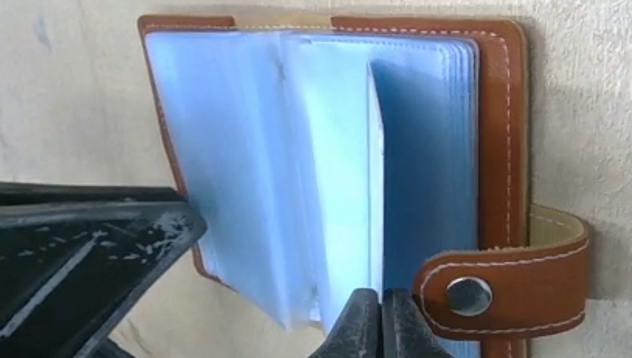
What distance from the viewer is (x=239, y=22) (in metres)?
0.217

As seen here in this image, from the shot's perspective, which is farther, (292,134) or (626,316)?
(292,134)

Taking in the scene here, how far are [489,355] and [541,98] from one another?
0.213 ft

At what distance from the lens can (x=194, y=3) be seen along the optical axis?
0.766 ft

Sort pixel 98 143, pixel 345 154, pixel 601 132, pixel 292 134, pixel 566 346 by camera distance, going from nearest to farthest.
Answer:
pixel 601 132 < pixel 566 346 < pixel 345 154 < pixel 292 134 < pixel 98 143

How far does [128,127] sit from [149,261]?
0.092 meters

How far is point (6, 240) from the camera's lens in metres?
0.204

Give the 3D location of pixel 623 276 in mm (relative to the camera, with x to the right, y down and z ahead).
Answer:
(66, 21, 138)

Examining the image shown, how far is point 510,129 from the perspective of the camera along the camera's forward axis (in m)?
0.145

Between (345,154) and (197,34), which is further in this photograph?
(197,34)

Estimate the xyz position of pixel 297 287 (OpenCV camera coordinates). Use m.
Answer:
(-0.005, 0.035, 0.214)

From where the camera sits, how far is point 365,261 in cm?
17.6

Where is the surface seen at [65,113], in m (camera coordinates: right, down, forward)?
(-0.122, -0.031, 0.351)

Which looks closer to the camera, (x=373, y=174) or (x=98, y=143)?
(x=373, y=174)

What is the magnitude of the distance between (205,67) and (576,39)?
0.400 feet

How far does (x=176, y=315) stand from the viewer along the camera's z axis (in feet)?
1.067

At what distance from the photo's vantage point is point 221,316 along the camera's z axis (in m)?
0.291

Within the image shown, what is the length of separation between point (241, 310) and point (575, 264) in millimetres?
171

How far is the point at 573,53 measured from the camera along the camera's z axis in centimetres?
13.4

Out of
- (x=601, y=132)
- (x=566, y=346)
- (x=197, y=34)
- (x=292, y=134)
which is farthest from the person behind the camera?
(x=197, y=34)

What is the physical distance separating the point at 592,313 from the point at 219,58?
0.427 feet

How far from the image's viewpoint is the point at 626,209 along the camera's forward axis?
0.133 m

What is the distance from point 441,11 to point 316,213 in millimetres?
67
